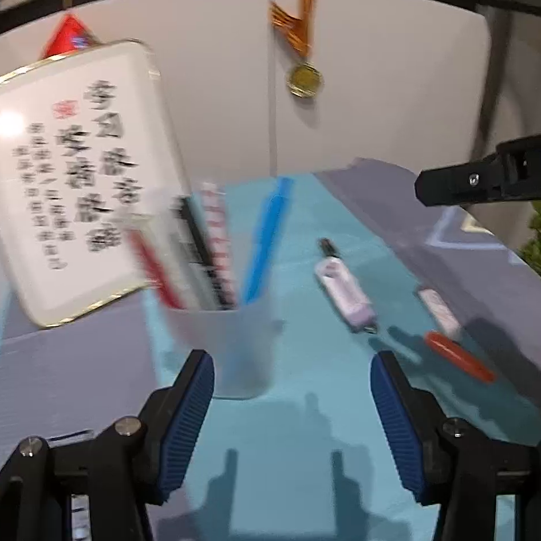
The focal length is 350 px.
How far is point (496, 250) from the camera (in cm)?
37.3
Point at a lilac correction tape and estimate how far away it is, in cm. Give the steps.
Position in the image: (347, 291)
Edges: (322, 257), (371, 333)
Size in pixels = sqrt((371 - 322)^2 + (333 - 257)^2) = 90 px
Actual size ≈ 8.2 cm
Depth = focal length * actual size / size in pixels = 350 * 8.2 / 90 = 31.9 cm
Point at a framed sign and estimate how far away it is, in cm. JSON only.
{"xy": [72, 177], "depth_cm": 26.1}
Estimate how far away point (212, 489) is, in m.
0.181
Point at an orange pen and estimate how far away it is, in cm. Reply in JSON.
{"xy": [458, 360], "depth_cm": 25.0}
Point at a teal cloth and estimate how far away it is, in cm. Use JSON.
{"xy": [324, 446], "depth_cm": 20.8}
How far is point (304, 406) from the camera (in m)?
0.232
